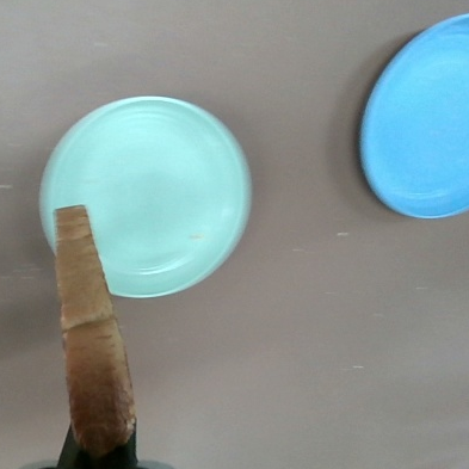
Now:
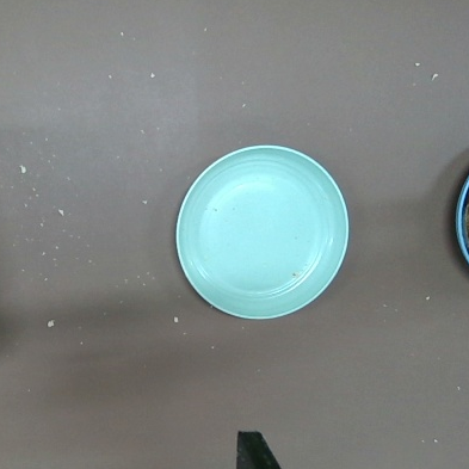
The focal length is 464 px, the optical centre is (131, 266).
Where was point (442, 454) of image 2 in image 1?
[362, 375]
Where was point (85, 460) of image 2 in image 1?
[9, 455]
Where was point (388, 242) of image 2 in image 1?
[294, 182]
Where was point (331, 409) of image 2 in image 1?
[251, 359]
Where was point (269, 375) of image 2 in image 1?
[182, 341]
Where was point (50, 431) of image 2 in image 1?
out of view
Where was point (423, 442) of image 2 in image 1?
[343, 369]
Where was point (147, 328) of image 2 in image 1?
[41, 322]
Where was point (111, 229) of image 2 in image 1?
out of view
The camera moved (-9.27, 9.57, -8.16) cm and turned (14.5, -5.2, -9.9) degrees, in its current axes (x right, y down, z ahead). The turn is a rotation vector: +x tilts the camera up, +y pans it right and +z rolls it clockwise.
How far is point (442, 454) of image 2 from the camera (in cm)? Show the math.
In image 1: (362, 375)
Lens distortion: small
Without the rotation = (362, 375) rotated by (-14.5, 5.2, 9.9) degrees = (410, 571)
Disparity in y = 571 - 454 = 117 px
Pixels from centre = 571 - 266 = 305 px
Depth = (focal length · move down - pixels from centre · move ahead) / disparity = (464 · 9.57 - 305 · (-8.16)) / 117 = (4440.48 - (-2488.8)) / 117 = 6929.28 / 117 = 59.2 cm
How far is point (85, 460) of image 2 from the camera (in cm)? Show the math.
In image 1: (9, 455)
Lens distortion: small
Without the rotation = (9, 455) rotated by (-14.5, 5.2, 9.9) degrees = (-6, 579)
Disparity in y = 579 - 460 = 119 px
Pixels from centre = 579 - 266 = 313 px
Depth = (focal length · move down - pixels from centre · move ahead) / disparity = (464 · 9.57 - 313 · (-8.16)) / 119 = (4440.48 - (-2554.08)) / 119 = 6994.56 / 119 = 58.8 cm
